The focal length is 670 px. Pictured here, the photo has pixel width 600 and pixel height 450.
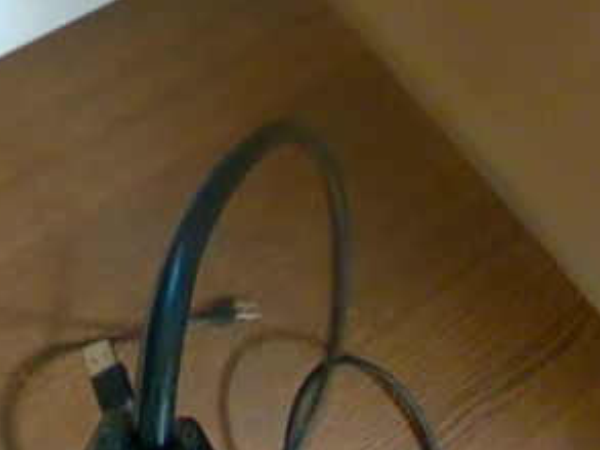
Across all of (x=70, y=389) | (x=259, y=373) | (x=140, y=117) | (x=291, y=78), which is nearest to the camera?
(x=70, y=389)

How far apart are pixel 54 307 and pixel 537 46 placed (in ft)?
1.183

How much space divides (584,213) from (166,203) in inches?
11.34

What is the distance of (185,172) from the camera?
49.1 cm

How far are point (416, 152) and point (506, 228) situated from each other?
0.283 feet

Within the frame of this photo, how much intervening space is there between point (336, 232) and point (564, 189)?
15.7 centimetres

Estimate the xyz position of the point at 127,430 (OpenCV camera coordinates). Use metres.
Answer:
(-0.022, 0.027, 0.084)

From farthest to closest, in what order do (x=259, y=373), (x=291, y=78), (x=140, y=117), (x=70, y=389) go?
(x=291, y=78) > (x=140, y=117) > (x=259, y=373) > (x=70, y=389)

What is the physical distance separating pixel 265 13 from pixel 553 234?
11.00 inches

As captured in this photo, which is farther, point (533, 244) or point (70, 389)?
point (533, 244)

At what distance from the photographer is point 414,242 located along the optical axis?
51.7 cm

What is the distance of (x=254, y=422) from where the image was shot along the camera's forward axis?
17.46 inches

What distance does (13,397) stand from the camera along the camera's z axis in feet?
1.336

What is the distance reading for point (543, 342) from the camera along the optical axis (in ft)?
1.689

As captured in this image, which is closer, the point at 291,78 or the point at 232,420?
the point at 232,420

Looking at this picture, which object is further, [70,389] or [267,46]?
[267,46]

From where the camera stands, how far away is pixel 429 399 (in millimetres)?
479

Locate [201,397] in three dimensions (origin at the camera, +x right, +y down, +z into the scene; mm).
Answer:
(-66, 115, 440)

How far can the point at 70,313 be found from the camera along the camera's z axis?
0.435 meters

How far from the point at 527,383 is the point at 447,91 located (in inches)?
8.70

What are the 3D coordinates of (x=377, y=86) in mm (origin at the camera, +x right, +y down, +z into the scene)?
(59, -111, 557)

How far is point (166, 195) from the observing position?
48.1 cm

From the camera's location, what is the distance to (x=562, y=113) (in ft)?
1.566
